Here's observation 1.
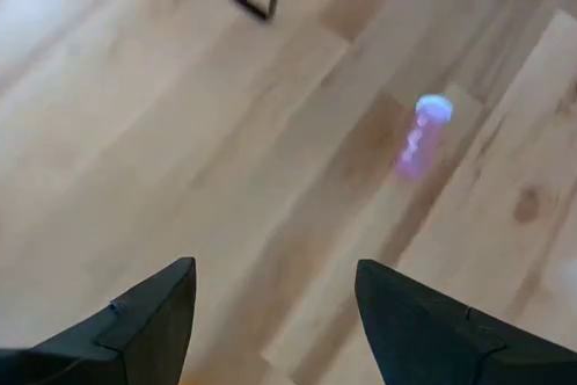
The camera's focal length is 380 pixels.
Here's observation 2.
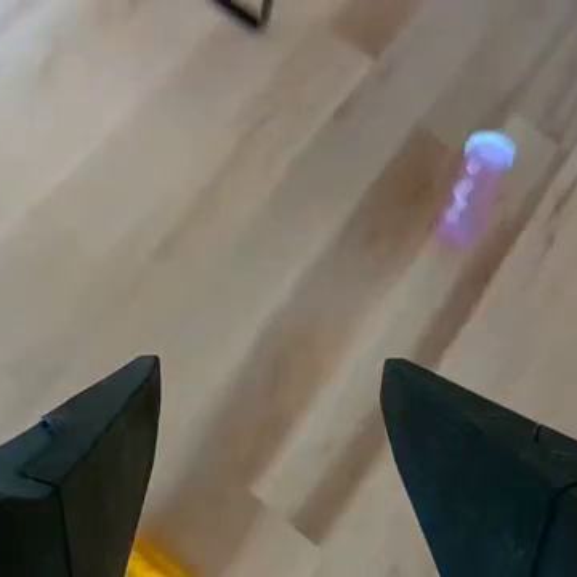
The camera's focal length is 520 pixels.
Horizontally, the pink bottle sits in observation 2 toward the right.
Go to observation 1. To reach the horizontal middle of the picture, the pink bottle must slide left.
